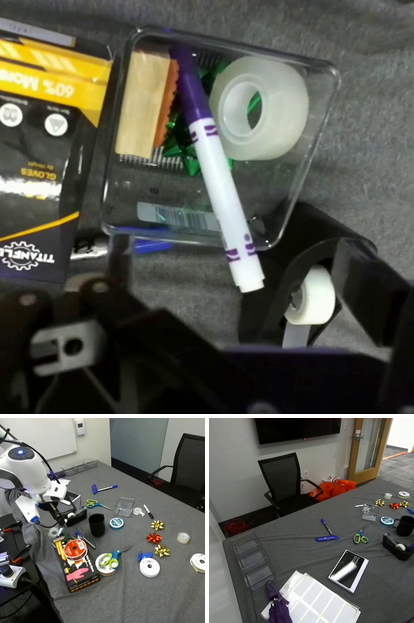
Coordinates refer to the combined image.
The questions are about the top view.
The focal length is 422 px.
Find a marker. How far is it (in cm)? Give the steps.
Location: (222, 184)
Opposite edges: (201, 171), (228, 163)
Size in pixels = sqrt((228 - 201)^2 + (171 - 163)^2) = 28 px
True size ≈ 1.5 cm
Distance = focal length * true size / size in pixels = 422 * 1.5 / 28 = 22.6 cm
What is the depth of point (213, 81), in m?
0.239
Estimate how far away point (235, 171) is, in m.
0.291
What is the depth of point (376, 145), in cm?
30.1
